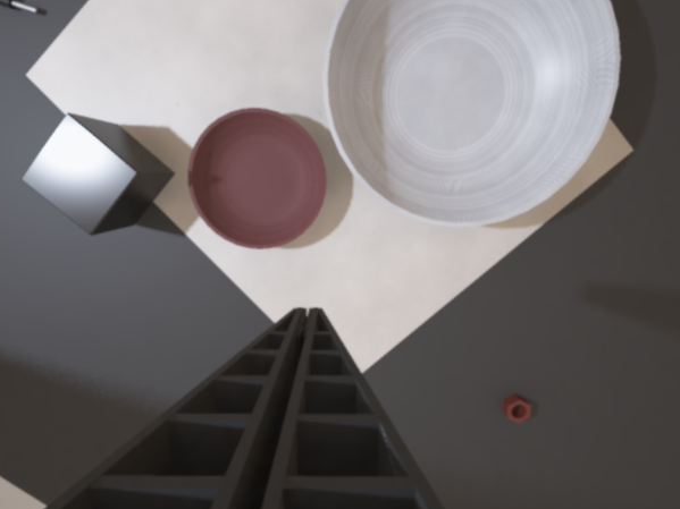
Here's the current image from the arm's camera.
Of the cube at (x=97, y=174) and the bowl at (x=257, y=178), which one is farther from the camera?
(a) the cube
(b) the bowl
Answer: b
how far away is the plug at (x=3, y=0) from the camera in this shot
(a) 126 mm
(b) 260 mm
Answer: b
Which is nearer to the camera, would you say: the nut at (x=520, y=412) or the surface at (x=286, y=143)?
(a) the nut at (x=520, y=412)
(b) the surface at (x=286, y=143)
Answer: b
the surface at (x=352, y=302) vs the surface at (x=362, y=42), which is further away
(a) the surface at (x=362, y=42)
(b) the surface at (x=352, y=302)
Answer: b
